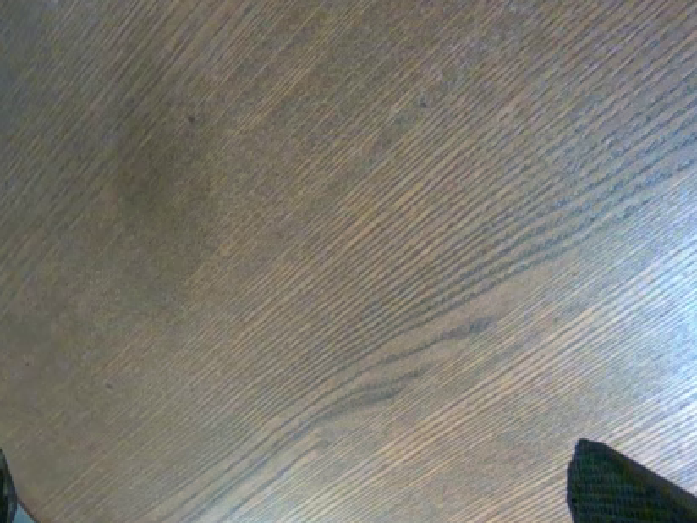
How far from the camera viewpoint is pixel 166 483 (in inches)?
11.37

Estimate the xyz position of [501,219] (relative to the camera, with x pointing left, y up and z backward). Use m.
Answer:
(-0.063, 0.018, -0.242)

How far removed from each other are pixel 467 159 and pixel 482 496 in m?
0.155

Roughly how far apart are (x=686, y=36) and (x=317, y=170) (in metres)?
0.147

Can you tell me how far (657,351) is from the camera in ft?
0.795

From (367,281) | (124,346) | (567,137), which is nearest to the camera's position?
(567,137)

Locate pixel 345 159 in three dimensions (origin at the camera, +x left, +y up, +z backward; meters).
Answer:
(0.002, 0.045, -0.247)

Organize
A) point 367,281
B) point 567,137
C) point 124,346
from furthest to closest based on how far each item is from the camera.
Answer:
1. point 124,346
2. point 367,281
3. point 567,137

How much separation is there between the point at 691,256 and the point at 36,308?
312 mm

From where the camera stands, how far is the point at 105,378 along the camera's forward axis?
0.284 meters

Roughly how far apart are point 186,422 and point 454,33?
224 millimetres

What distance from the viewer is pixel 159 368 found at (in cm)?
27.8

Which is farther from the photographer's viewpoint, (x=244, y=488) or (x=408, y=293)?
(x=244, y=488)

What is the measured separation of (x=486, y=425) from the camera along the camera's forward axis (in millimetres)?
258

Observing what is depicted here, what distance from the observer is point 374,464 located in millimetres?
269

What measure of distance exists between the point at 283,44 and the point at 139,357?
172 millimetres

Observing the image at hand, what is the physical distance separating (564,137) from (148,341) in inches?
8.48

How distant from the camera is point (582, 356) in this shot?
0.810ft

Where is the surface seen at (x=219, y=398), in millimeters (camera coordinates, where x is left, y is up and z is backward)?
(67, -71, -275)

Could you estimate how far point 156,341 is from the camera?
27.5cm

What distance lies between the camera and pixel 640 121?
0.750 feet

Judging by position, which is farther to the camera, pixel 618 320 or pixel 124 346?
pixel 124 346
